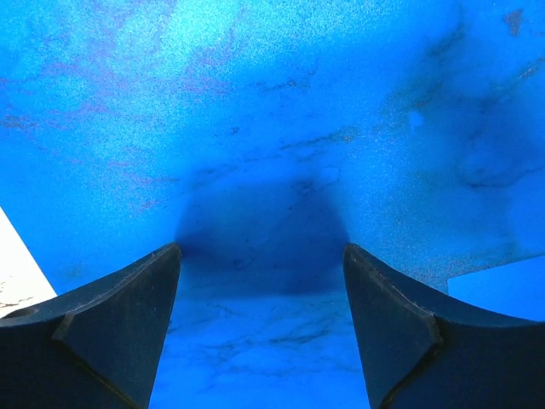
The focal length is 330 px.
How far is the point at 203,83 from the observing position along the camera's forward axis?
0.12 meters

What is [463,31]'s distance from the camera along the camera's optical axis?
0.388ft

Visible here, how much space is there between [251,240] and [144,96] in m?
0.07

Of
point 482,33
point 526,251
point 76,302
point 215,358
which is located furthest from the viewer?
point 215,358

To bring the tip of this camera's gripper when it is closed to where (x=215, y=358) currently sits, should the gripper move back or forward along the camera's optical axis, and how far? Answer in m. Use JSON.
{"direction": "forward", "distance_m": 0.027}

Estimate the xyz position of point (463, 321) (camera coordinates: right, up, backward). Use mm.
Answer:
(36, -22, -63)

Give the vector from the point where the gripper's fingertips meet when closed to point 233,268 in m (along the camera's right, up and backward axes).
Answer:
(-0.013, -0.009, -0.006)

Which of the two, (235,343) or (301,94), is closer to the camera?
(301,94)

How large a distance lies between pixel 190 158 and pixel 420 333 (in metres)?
0.10

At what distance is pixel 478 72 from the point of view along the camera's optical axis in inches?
4.87

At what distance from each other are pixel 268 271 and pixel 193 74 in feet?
0.29

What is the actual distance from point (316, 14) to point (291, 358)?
160mm

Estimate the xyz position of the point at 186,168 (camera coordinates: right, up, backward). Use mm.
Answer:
(-36, 17, -137)

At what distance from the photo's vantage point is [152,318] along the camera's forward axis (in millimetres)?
116

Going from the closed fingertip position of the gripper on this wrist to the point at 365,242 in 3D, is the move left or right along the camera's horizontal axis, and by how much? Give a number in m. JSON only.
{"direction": "right", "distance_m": 0.048}

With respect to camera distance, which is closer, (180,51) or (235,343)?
(180,51)

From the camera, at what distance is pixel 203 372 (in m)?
0.18

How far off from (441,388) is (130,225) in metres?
0.13

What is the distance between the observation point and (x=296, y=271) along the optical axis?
6.16 inches

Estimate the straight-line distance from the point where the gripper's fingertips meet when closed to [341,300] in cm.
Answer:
4.9

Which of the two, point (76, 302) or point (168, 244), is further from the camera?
point (168, 244)

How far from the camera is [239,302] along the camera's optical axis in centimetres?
16.3

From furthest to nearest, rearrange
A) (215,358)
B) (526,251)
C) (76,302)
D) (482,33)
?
1. (215,358)
2. (526,251)
3. (482,33)
4. (76,302)

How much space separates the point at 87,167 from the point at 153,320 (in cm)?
6.9

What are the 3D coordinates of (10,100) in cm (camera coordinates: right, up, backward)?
(-10.1, 4.1, -12.6)

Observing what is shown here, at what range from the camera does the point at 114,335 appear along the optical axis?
0.09m

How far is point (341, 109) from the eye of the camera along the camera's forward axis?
129mm
